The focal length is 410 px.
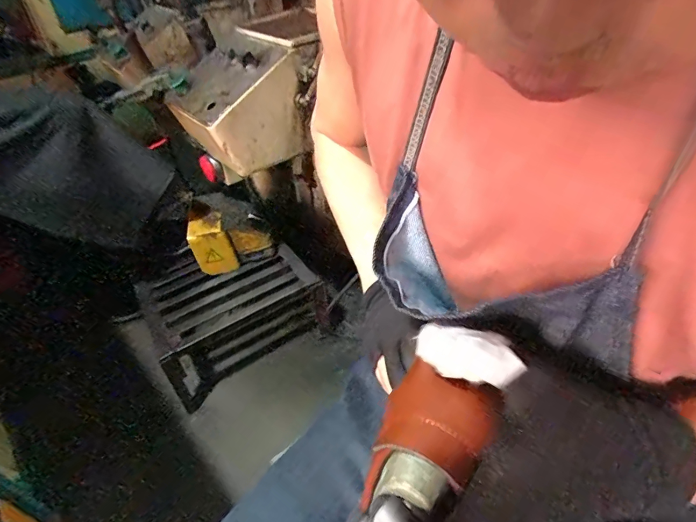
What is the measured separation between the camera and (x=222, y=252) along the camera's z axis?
116.8 centimetres

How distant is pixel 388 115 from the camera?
279 millimetres

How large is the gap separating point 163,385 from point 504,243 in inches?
43.03

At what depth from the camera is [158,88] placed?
1.047 meters

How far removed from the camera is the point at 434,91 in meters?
0.243

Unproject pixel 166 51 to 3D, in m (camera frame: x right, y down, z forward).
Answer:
(-0.499, -0.575, 1.127)

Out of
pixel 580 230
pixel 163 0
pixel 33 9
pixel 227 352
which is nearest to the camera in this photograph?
pixel 580 230

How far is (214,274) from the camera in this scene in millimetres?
1173

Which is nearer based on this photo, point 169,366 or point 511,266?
point 511,266

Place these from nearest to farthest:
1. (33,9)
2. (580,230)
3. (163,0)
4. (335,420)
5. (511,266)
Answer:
(580,230)
(511,266)
(335,420)
(163,0)
(33,9)

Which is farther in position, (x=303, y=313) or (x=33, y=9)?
(x=33, y=9)

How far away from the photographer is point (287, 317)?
4.252 feet

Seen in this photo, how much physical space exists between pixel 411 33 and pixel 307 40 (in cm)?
64.2

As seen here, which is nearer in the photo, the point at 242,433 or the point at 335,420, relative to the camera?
the point at 335,420

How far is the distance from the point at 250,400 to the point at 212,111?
0.861 metres

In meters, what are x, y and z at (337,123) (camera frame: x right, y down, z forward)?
(-0.011, -0.138, 0.410)

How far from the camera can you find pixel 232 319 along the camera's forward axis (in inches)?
44.82

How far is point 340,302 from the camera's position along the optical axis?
1346 mm

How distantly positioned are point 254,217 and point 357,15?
3.366 ft

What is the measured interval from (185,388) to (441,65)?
1141 millimetres

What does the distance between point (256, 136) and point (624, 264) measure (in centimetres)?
73.5

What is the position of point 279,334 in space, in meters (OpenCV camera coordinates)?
(-0.215, 0.231, 1.286)

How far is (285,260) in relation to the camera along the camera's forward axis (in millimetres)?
1250
